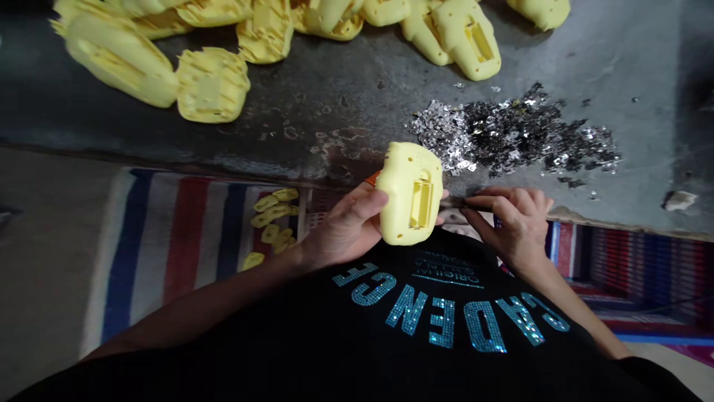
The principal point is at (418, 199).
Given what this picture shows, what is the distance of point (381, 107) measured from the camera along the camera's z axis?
236 mm

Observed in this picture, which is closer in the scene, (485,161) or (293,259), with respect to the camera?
(293,259)

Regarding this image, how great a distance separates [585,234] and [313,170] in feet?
4.320

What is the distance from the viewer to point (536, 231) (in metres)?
0.178

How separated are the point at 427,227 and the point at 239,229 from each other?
3.471ft

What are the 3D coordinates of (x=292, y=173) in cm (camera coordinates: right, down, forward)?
(-15.4, -4.2, 22.0)

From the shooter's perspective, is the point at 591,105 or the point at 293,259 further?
the point at 591,105

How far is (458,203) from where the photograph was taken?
23.3cm

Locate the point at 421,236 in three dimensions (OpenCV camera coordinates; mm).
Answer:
(2, 44, 161)

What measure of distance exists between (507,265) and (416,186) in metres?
0.161

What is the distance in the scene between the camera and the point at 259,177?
21.8 centimetres

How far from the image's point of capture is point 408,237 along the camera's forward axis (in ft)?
0.490

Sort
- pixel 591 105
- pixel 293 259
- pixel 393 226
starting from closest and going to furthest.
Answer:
1. pixel 393 226
2. pixel 293 259
3. pixel 591 105

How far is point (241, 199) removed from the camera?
0.818 meters

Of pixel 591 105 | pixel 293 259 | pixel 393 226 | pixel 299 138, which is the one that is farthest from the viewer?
pixel 591 105

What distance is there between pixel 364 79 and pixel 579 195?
358 millimetres

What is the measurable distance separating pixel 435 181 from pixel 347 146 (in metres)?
0.136

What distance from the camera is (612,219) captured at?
0.255 metres

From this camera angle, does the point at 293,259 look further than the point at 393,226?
Yes

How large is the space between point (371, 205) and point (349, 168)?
122mm

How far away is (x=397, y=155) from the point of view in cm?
14.1

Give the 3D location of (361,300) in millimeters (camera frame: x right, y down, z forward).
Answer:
(-41, 96, 130)

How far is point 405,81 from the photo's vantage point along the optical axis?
0.243 metres
